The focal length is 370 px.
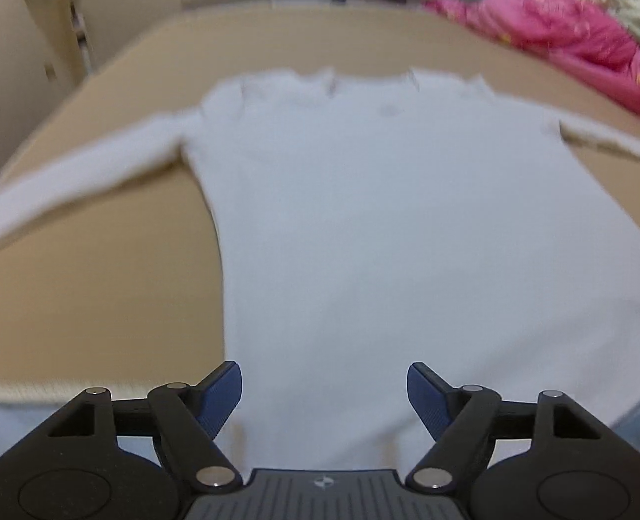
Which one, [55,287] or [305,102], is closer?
[55,287]

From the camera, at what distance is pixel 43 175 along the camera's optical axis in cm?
33.3

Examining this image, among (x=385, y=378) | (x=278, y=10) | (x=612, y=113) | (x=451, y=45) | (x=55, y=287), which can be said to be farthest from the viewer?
(x=278, y=10)

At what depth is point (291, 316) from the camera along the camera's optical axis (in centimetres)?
21.7

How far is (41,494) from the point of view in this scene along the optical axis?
4.2cm

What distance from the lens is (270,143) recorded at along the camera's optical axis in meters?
0.35

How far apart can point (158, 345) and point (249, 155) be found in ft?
0.67

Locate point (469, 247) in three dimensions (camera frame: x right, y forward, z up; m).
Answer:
(0.112, 0.262, 0.011)

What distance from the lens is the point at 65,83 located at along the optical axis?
5.282ft

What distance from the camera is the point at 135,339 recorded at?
0.20 m

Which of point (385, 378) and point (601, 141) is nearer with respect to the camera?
point (385, 378)

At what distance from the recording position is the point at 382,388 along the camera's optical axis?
185mm

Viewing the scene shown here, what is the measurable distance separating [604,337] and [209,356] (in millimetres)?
267

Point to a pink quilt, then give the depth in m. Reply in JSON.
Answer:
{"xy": [585, 43], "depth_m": 0.802}

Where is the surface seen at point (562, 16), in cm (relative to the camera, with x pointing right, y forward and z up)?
(80.1, 84.2, 83.6)

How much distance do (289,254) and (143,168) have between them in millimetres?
194

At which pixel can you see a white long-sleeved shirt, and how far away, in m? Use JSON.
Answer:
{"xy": [387, 225], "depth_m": 0.274}

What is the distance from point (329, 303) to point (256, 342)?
0.165 ft

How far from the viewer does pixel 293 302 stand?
0.732ft
